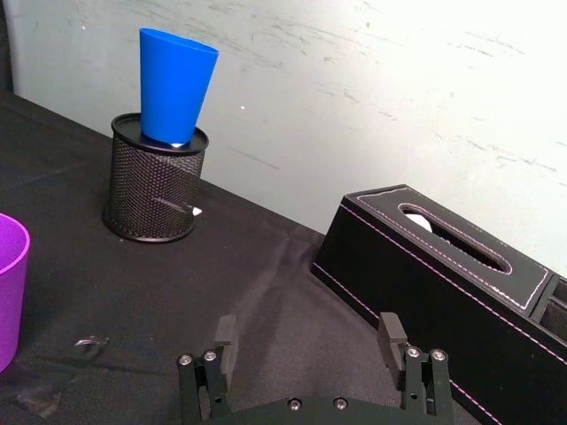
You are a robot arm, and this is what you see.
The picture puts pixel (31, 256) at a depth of 272 mm.
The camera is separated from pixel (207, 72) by 279 mm.
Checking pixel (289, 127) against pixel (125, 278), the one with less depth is pixel (125, 278).
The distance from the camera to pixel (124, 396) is 204 mm.
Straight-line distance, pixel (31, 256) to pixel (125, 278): 73 mm.
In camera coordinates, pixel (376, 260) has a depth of 314 mm.
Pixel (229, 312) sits 286 mm from the camera.
